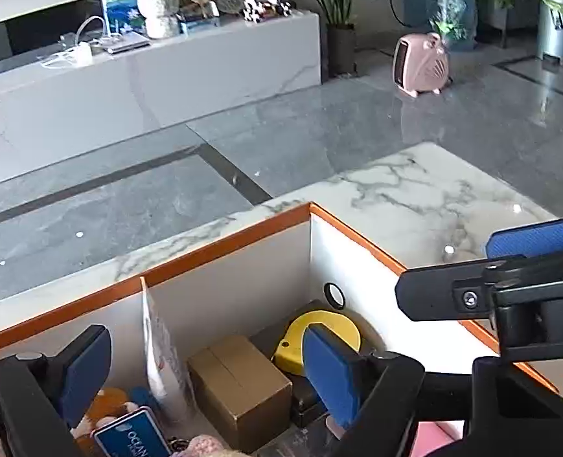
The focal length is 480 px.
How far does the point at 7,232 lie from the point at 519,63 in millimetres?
2500

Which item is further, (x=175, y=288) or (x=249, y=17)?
(x=249, y=17)

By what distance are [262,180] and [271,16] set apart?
792 mm

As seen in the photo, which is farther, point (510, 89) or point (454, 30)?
point (454, 30)

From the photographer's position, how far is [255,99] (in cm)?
186.5

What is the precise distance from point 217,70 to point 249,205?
689 mm

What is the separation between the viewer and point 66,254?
1.142m

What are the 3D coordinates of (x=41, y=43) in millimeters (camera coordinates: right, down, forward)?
(-891, -709, 1563)

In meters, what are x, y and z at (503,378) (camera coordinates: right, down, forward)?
(0.045, 0.030, 0.086)

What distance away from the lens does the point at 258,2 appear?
1749mm

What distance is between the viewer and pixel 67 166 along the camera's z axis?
152.1 cm

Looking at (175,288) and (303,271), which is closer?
(175,288)

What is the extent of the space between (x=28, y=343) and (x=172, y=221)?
1.002 meters

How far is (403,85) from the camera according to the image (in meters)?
1.859

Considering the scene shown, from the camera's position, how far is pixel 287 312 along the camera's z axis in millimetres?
393

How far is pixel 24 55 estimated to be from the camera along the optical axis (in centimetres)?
154.9

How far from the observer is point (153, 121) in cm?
167.5

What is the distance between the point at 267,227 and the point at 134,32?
1.599m

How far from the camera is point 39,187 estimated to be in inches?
55.65

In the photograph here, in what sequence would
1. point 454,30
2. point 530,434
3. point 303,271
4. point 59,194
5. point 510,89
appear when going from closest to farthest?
point 530,434 < point 303,271 < point 59,194 < point 510,89 < point 454,30

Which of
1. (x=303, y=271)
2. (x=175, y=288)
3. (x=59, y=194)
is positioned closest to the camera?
(x=175, y=288)

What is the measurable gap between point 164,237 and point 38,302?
0.760 metres

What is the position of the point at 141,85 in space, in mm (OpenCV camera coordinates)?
(-479, -503, 1580)
